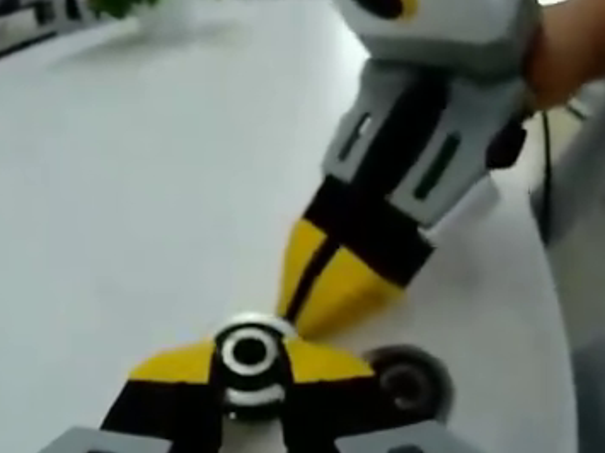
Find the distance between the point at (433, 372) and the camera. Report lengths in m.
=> 0.126m
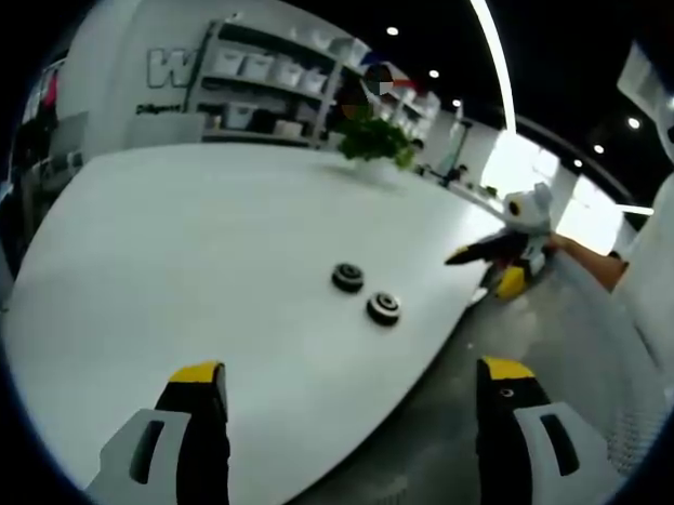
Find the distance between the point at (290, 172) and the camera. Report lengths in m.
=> 0.733m
